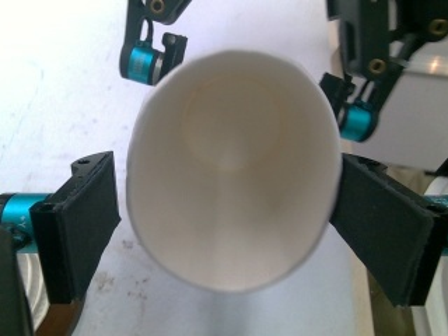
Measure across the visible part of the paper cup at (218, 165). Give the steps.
Actual size ≈ 6.4 cm
Endpoints: (131, 144), (335, 195)
Size in pixels = √((335 - 131)² + (195 - 144)²) = 210 px
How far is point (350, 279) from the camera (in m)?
0.209
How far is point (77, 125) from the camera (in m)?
0.290
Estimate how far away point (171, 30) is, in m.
0.348
